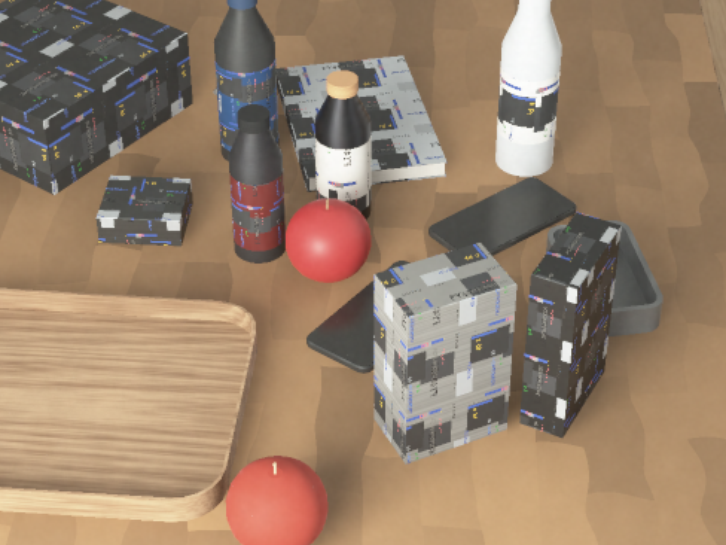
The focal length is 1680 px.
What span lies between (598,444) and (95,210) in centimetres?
57.6

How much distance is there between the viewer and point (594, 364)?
1.458 m

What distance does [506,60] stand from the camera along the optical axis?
65.73 inches

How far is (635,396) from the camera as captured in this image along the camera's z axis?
4.846ft

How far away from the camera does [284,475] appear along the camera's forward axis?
1301 millimetres

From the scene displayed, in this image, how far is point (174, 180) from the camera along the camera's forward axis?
1680 mm

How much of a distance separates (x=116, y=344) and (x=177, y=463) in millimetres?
166

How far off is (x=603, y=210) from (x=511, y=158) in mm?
112

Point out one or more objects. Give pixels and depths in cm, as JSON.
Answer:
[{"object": "bottle", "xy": [256, 188], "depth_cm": 157.1}, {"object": "box", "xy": [145, 210], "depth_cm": 164.1}, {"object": "tray", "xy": [69, 405], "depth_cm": 146.6}]

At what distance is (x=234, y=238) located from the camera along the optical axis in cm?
162.9

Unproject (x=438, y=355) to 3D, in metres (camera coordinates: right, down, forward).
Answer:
(0.060, 0.066, 1.352)

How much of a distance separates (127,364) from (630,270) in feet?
1.593

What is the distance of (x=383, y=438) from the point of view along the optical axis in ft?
4.715

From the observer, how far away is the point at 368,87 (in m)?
1.840

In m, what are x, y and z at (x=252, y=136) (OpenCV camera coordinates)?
(-0.102, -0.125, 1.549)
